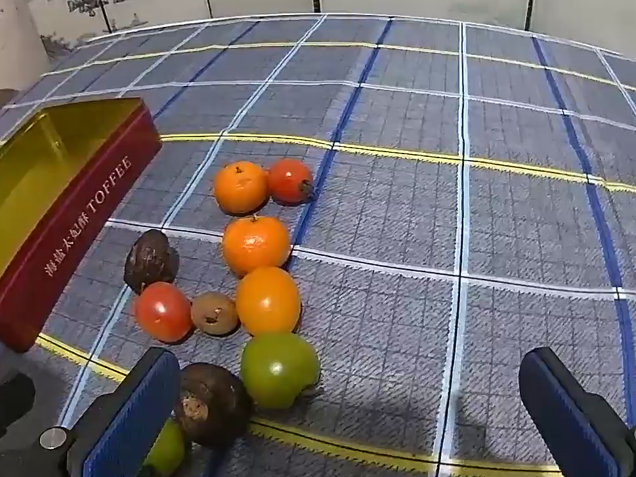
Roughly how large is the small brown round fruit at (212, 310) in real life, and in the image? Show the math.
Actual size ≈ 2.4 cm
Edge pixels: (209, 292), (218, 336)
Size in pixels = √((218 − 209)² + (336 − 292)²) = 45 px
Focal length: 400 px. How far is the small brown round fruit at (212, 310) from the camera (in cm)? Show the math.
Distance from the camera = focal length × actual size / size in pixels = 400 × 2.4 / 45 = 21.3 cm
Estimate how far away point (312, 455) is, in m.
0.17
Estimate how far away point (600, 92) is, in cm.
38.3
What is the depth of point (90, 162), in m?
0.26
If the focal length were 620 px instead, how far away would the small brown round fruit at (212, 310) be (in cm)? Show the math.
Distance from the camera = focal length × actual size / size in pixels = 620 × 2.4 / 45 = 33.1 cm
